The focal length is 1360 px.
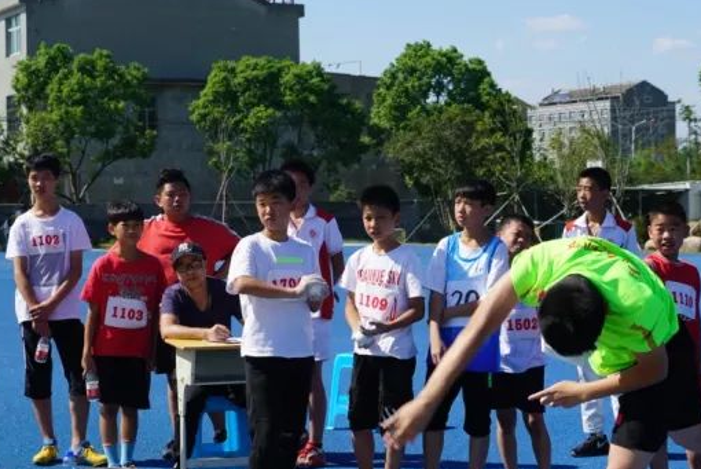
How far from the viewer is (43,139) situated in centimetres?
5964

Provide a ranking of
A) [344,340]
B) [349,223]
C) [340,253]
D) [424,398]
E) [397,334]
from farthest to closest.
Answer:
1. [349,223]
2. [344,340]
3. [340,253]
4. [397,334]
5. [424,398]

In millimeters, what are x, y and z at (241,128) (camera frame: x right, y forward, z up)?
(-5089, 63630, 4934)

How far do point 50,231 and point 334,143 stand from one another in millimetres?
56697

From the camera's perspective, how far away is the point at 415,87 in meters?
68.0

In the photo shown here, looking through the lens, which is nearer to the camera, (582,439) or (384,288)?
(384,288)

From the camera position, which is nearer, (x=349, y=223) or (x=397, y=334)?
(x=397, y=334)

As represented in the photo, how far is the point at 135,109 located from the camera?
6352 centimetres

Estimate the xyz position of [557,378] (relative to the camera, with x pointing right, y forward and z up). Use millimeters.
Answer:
(2102, 13729, -1466)

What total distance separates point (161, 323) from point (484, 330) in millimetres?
3880

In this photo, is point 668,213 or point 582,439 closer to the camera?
point 668,213

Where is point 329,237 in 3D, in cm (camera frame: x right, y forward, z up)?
(-15, 974, -2)

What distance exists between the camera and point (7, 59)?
67.7 meters

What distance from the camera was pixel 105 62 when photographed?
199ft

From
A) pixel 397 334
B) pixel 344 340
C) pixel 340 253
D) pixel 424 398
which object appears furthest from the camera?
pixel 344 340

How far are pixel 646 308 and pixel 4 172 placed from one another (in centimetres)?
5849

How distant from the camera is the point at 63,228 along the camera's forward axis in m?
9.17

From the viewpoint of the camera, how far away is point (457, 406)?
12163 millimetres

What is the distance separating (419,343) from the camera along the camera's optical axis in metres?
16.5

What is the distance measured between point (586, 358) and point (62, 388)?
8.97 m

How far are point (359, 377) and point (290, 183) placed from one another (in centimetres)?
119

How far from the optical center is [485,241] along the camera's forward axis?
798 cm

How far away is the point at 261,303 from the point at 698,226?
139 feet
